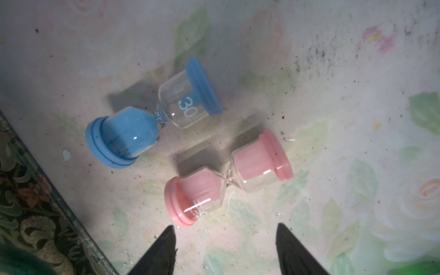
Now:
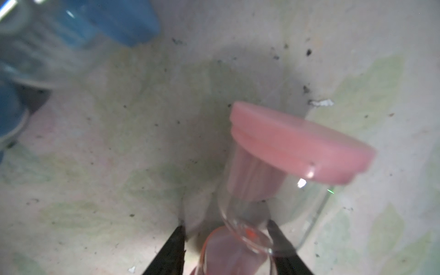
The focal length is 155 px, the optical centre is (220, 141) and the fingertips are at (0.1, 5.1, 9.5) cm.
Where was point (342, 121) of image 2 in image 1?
[300, 149]
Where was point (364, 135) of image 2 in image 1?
[312, 157]
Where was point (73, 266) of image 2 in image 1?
[146, 220]
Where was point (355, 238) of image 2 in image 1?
[313, 219]
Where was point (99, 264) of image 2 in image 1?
[160, 220]
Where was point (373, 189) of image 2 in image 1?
[320, 188]
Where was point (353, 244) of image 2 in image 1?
[312, 223]
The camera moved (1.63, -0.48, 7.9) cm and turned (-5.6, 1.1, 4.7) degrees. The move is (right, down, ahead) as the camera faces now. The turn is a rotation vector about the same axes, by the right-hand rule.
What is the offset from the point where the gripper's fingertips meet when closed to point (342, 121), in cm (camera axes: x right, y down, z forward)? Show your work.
Match in image 1: (300, 149)
Lens distortion: small
With the camera's turn undone = (300, 149) rotated by (5.6, -1.1, -4.7) degrees = (296, 127)
Parallax in x = 296 - 342 = -46 px
Pixels from centre = 296 - 220 = 76 px
Depth = (focal length * move right - pixels from centre * move ahead) / parallax = (155 * 1.63 - 76 * 7.9) / (-46) = (252.65 - 600.4) / (-46) = -347.75 / (-46) = 7.6 cm
Right of the camera = (x - centre x) * depth / focal length = (342 - 220) * 7.6 / 155 = 6.0 cm
Down from the camera = (y - centre y) * depth / focal length = (121 - 141) * 7.6 / 155 = -1.0 cm
Offset = (right, down, depth) - fingertips = (6.0, -1.0, 7.6) - (0.1, 5.1, 9.5) = (5.9, -6.1, -1.9) cm
Between the fingers? no
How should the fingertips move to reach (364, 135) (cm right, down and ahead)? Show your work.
Match in image 1: (312, 157)
Lens distortion: small
With the camera's turn undone = (312, 157) rotated by (5.6, -1.1, -4.7) degrees = (308, 134)
Parallax in x = 308 - 364 = -56 px
Pixels from centre = 308 - 220 = 88 px
Depth = (focal length * move right - pixels from centre * move ahead) / parallax = (155 * 1.63 - 88 * 7.9) / (-56) = (252.65 - 695.2) / (-56) = -442.55 / (-56) = 7.9 cm
Right of the camera = (x - centre x) * depth / focal length = (364 - 220) * 7.9 / 155 = 7.3 cm
Down from the camera = (y - centre y) * depth / focal length = (135 - 141) * 7.9 / 155 = -0.3 cm
Offset = (right, down, depth) - fingertips = (7.3, -0.3, 7.9) - (0.1, 5.1, 9.5) = (7.2, -5.4, -1.6) cm
Between the fingers? no
